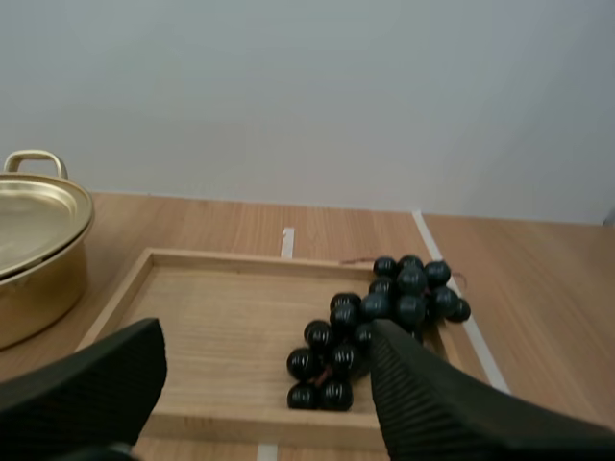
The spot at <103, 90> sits 41.7 cm from the camera.
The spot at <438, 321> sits 28.5 cm from the camera.
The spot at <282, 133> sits 44.1 cm from the camera.
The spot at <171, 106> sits 42.7 cm from the camera.
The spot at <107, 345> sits 9.1 cm from the camera.
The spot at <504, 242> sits 44.3 cm from the camera.
